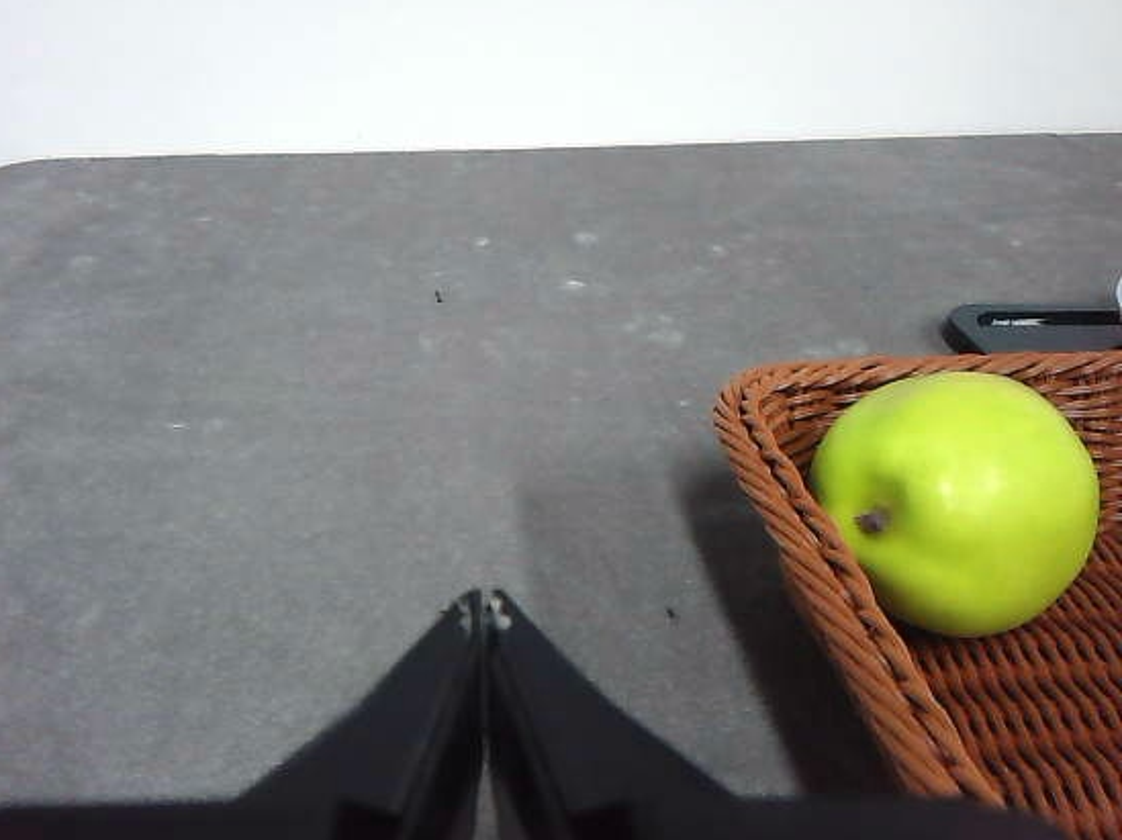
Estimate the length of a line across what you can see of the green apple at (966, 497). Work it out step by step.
Physical size ~ 7.2 cm
Edge pixels: (891, 382), (1041, 611)
Apparent size = sqrt((1041 - 891)**2 + (611 - 382)**2) = 274 px
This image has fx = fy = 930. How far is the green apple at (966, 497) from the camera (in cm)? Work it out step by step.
Depth = focal length * physical size / apparent size = 930 * 7.2 / 274 = 24.4 cm
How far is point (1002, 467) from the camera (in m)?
0.24
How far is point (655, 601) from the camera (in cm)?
31.0
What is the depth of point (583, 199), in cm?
64.8
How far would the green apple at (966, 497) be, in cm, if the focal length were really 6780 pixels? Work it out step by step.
Depth = focal length * physical size / apparent size = 6780 * 7.2 / 274 = 178.2 cm
